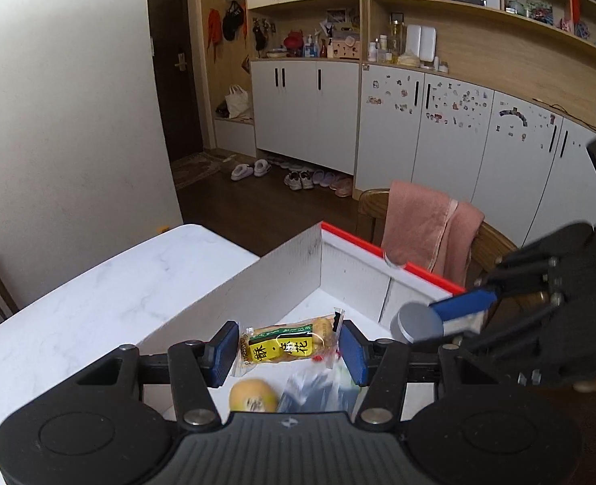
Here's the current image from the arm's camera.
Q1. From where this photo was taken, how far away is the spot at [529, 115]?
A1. About 1.09m

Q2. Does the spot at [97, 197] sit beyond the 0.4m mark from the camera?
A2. Yes

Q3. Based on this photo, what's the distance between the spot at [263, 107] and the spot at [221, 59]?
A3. About 0.80m

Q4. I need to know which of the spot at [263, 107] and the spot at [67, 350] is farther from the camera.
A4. The spot at [263, 107]

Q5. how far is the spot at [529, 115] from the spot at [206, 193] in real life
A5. About 2.26m

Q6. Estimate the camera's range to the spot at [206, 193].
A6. About 2.29m

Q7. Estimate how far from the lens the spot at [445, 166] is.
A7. About 1.57m

